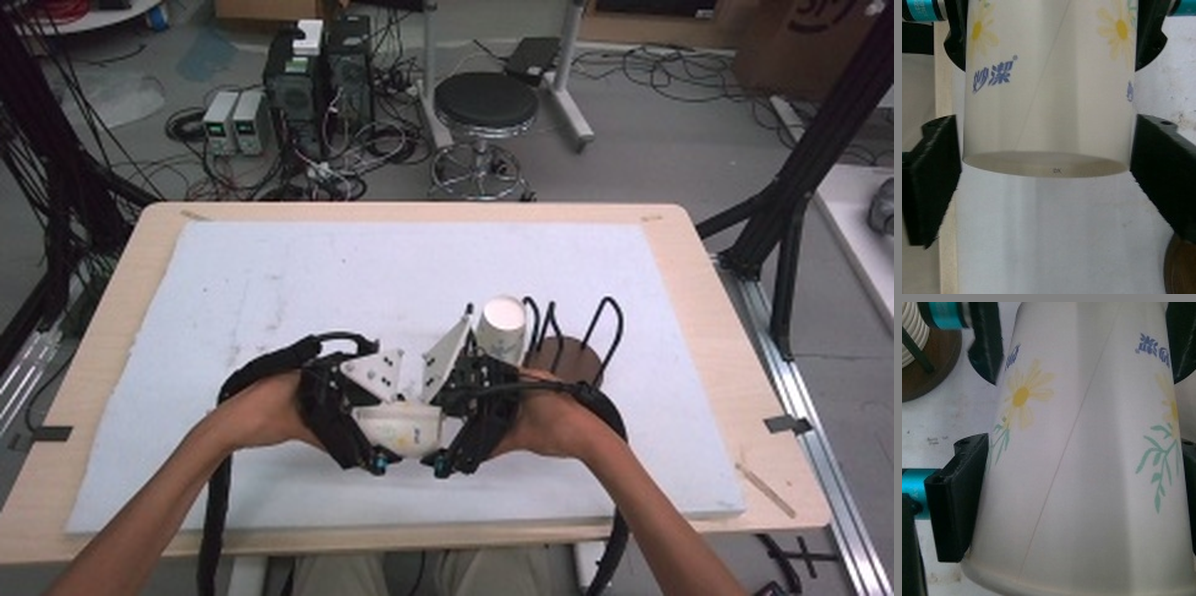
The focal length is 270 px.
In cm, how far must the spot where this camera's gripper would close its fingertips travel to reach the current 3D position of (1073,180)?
9.1

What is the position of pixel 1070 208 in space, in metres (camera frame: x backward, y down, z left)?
(-0.197, 0.045, -0.015)

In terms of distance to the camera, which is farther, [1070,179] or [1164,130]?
[1070,179]

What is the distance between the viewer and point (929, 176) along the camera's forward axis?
0.070 meters

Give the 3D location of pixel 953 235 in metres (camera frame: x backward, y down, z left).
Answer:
(-0.187, 0.064, 0.069)

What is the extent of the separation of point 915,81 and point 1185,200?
38.0 cm

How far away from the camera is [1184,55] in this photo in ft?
0.734

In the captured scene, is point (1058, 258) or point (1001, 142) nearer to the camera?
point (1001, 142)

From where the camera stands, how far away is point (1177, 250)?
0.188 metres

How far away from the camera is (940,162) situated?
7.7 centimetres

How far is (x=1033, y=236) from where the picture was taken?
7.53 inches

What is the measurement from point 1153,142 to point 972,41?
64mm

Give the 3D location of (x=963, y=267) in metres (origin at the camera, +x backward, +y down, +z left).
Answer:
(-0.184, 0.086, 0.060)

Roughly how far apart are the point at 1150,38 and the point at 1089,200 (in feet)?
0.405

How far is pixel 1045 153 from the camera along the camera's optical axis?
69 millimetres

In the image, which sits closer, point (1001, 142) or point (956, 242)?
point (1001, 142)

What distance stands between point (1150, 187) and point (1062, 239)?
0.115m

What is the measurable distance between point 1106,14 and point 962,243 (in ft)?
0.566

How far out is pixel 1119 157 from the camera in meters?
0.076

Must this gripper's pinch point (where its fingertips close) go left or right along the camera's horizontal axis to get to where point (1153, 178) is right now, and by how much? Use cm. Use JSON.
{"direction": "right", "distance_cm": 3.6}

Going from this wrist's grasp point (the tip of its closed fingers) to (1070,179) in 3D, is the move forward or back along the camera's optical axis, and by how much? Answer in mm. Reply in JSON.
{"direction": "forward", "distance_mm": 87}

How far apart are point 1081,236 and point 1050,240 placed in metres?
0.022

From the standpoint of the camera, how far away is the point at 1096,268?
192mm

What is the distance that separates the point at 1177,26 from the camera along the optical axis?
0.746ft

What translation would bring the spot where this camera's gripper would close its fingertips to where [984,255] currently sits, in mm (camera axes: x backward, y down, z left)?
(-74, 71, 44)
